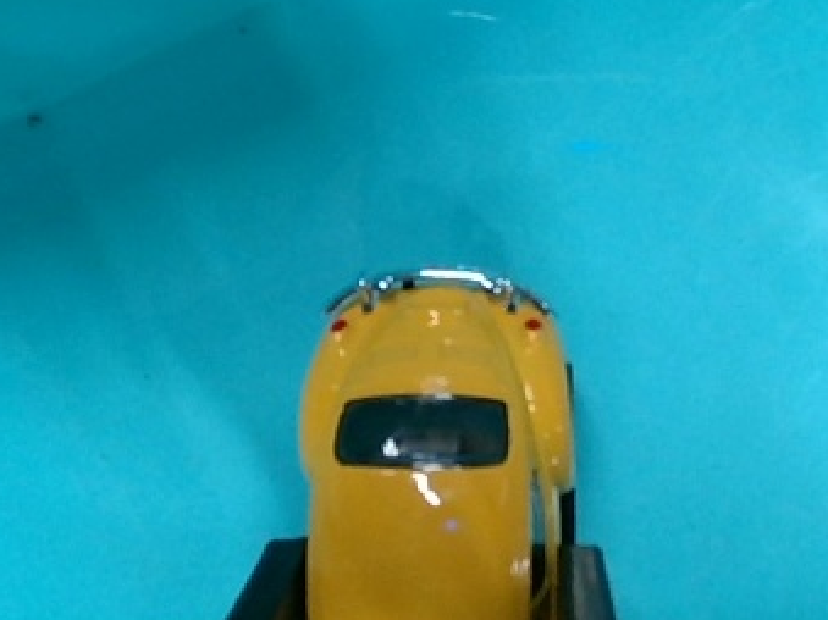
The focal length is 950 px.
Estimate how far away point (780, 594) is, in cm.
19.5
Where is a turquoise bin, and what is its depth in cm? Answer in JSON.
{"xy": [807, 20], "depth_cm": 18.0}
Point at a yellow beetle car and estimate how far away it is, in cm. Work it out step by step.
Pixel: (438, 386)
Edges: (308, 552), (555, 552)
Span in the image = 555 - 308 = 247 px
Actual span ≈ 3.8 cm
Distance from the camera = focal length * actual span / span in the image = 950 * 3.8 / 247 = 14.6 cm
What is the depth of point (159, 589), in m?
0.211
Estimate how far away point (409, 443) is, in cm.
14.2
